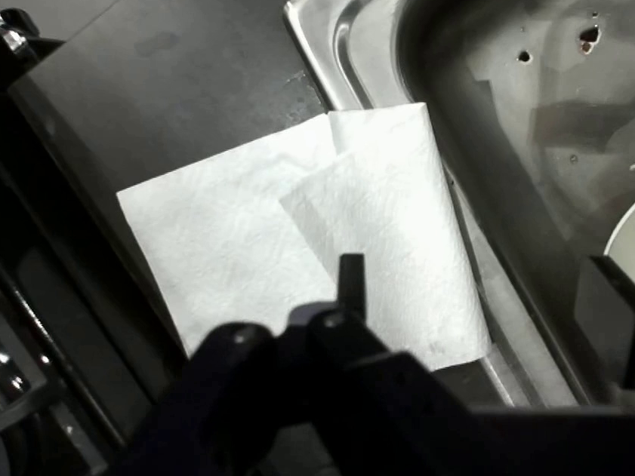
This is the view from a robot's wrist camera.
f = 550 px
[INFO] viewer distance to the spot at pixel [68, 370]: 339 mm
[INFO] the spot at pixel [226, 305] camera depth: 382 mm
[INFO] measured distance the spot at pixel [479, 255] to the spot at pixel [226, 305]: 171 mm
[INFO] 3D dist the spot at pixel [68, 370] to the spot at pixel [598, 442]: 318 mm
